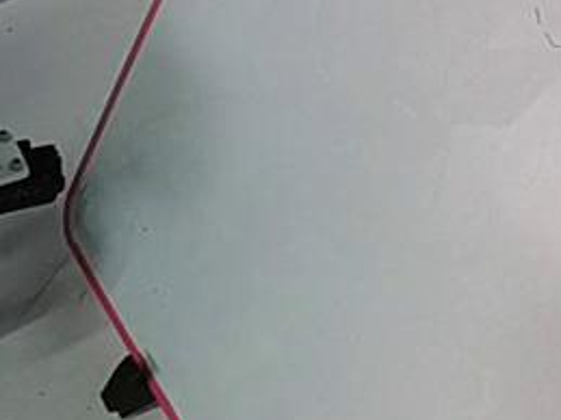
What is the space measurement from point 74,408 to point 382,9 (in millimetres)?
267

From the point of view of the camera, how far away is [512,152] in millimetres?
248

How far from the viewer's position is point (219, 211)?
0.350 meters

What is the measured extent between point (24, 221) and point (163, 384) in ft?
0.613

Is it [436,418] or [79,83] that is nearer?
[436,418]

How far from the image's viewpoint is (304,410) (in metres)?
0.305

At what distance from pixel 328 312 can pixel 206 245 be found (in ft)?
0.266

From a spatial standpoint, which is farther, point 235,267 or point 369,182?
point 235,267

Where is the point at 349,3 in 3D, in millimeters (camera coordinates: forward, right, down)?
(300, 30, -84)

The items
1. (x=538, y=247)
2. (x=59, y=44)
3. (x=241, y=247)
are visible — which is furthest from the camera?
(x=59, y=44)

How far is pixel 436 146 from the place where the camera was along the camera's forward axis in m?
0.270

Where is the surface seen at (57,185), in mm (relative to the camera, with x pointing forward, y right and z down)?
(387, -119, -14)

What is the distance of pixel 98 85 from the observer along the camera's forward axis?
0.591 metres

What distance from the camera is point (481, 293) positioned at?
0.253 m

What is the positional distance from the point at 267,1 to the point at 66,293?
227 millimetres

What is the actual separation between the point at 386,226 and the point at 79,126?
343 millimetres

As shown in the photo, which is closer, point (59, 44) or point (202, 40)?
point (202, 40)

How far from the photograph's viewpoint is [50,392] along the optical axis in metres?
0.400

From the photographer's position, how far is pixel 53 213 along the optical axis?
49.5cm

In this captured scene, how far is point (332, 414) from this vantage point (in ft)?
0.964

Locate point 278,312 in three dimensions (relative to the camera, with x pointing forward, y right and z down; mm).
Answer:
(320, -1, 44)

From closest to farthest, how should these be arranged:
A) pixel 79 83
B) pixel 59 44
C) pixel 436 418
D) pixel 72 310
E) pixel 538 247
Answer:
pixel 538 247 → pixel 436 418 → pixel 72 310 → pixel 79 83 → pixel 59 44

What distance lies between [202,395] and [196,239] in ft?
0.248
